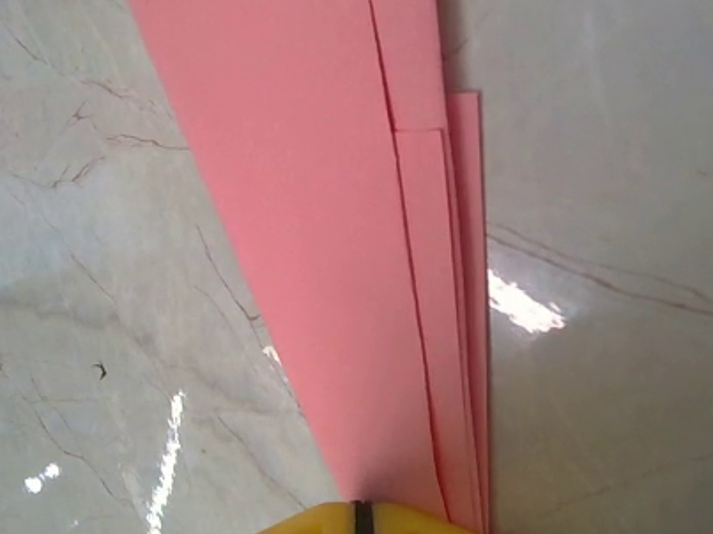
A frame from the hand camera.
### Looking at this photo, what's the depth of the spot at 126,384, in meters? Tell me briefly.
It's 0.133 meters away.

### Given the spot at 299,253 and the spot at 52,418, return the one farther from the camera. Tell me briefly.
The spot at 52,418 is deeper.

### Please estimate how far the spot at 590,27 lies from the spot at 558,186. Report lengths in meters. Tell me briefly.
Around 0.014 meters, point to point.

### which is deeper the spot at 82,338 or the spot at 590,27
Tell me briefly.
Probably the spot at 82,338.

### If I'm looking through this camera, how far away is the spot at 558,186, in meters? Tell me briefly.
0.064 meters, roughly.

### Camera distance of the spot at 390,128, in meters? Tell me briefly.
Roughly 0.072 meters.

